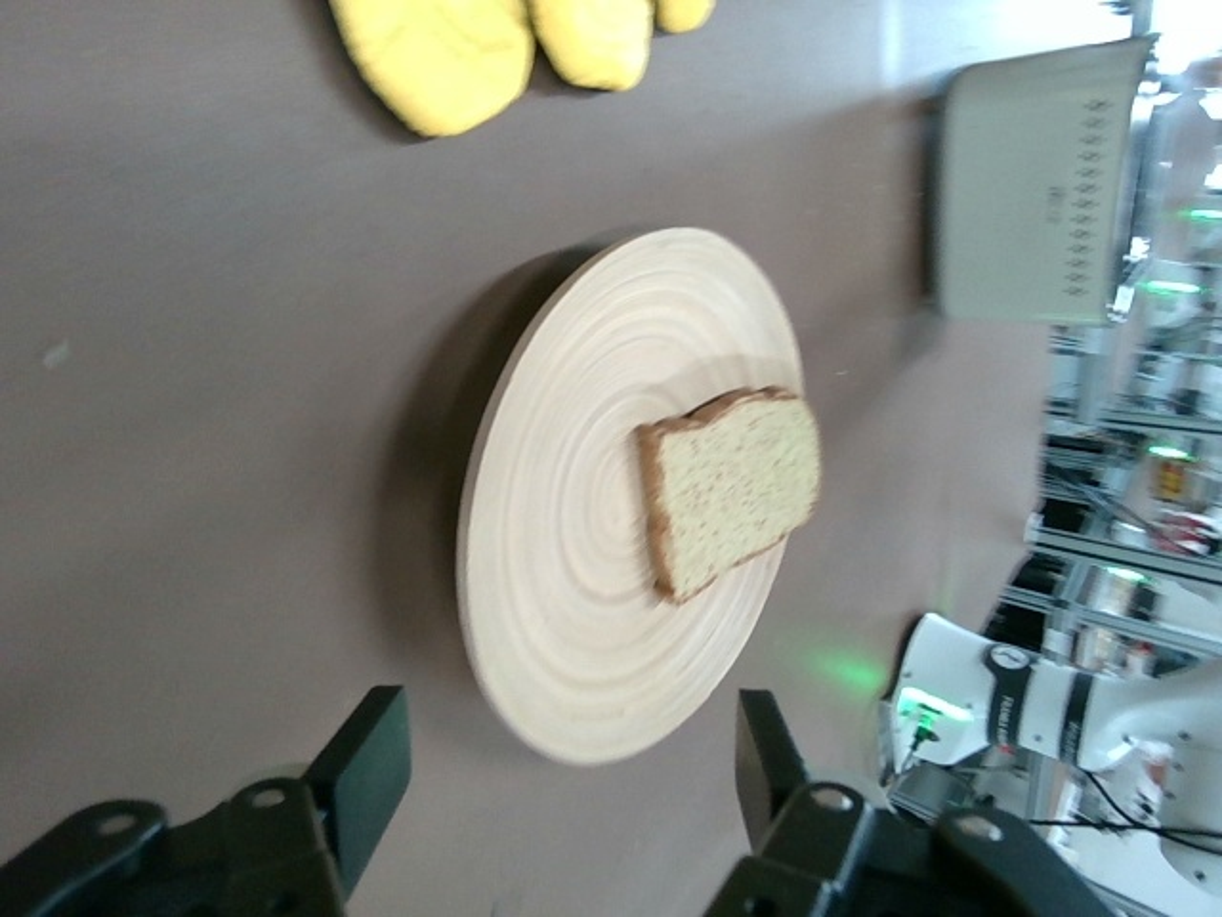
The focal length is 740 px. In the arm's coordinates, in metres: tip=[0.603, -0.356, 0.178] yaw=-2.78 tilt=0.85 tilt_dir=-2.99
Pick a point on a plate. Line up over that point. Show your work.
Plate: pixel (592, 667)
Going straight down, the gripper lands at: (235, 559)
Gap right in the image ≈ 0.172 m
Gap up in the image ≈ -0.111 m
Image right, in the arm's axes = (cos(yaw), sin(yaw)) = (cos(-2.78), sin(-2.78)) = (-0.935, -0.354)
Image up, in the arm's axes = (-sin(yaw), cos(yaw)) = (0.354, -0.935)
Move = gap right * image right + gap up * image up = 0.172 * (-0.935, -0.354) + (-0.111) * (0.354, -0.935) = (-0.200, 0.043) m
Goal = tip + move = (0.603, -0.356) + (-0.200, 0.043) = (0.403, -0.313) m
Length of the move = sqrt((-0.200)^2 + 0.043^2) = 0.205 m
Already lined up (within 0.02 m)? 0.205 >= 0.02, so no
